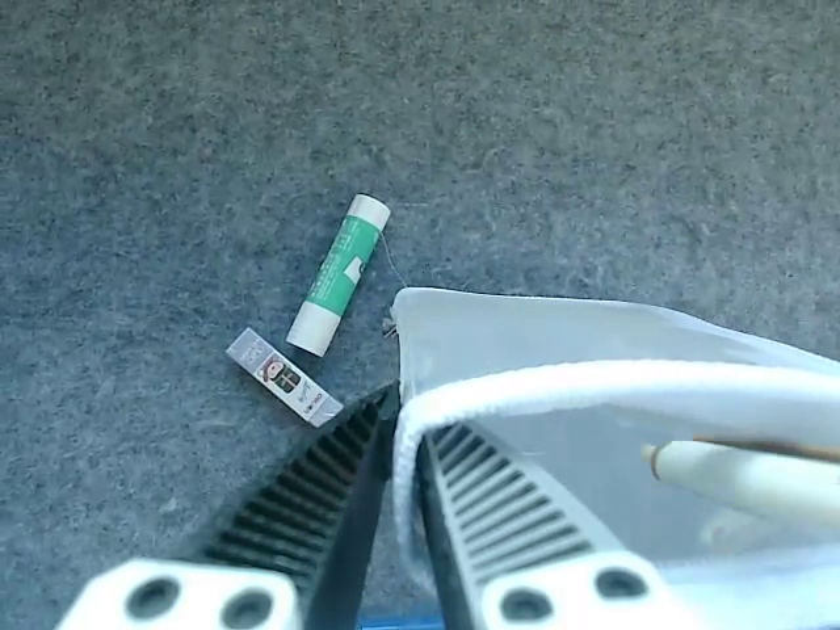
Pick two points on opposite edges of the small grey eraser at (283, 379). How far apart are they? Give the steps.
Actual size: about 1.6 cm
Edge pixels: (272, 393), (295, 366)
Apparent size = sqrt((295 - 272)^2 + (393 - 366)^2) = 35 px
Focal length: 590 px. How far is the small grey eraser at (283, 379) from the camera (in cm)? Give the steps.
Distance = focal length * actual size / apparent size = 590 * 1.6 / 35 = 27.0 cm
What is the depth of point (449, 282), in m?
0.293
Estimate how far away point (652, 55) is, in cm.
31.6
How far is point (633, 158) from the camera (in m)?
0.308
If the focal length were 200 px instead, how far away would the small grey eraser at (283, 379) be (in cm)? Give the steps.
Distance = focal length * actual size / apparent size = 200 * 1.6 / 35 = 9.1 cm
